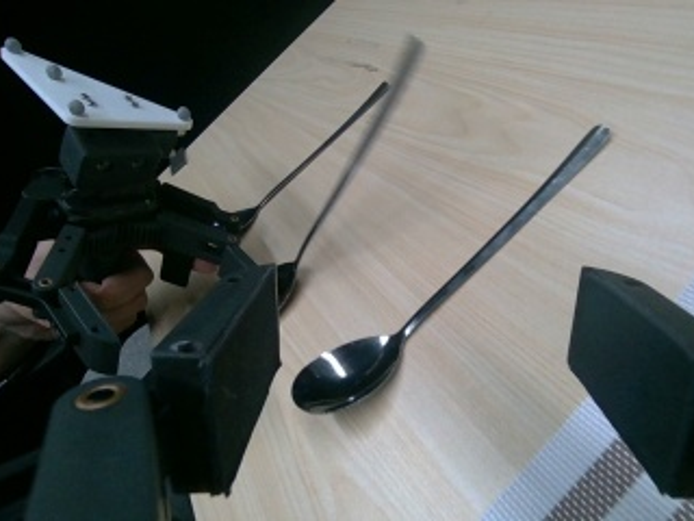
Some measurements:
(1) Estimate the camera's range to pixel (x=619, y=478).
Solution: Roughly 0.133 m.
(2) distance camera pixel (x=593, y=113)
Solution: Roughly 0.218 m.
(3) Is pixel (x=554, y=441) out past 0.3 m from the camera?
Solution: No.
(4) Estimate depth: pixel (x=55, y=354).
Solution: Roughly 0.378 m.
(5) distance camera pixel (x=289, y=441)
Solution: Roughly 0.216 m.
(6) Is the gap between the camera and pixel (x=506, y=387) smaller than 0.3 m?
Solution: Yes.
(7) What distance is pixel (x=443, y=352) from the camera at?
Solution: Roughly 0.194 m.
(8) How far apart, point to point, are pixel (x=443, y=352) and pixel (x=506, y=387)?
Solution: Roughly 0.031 m.
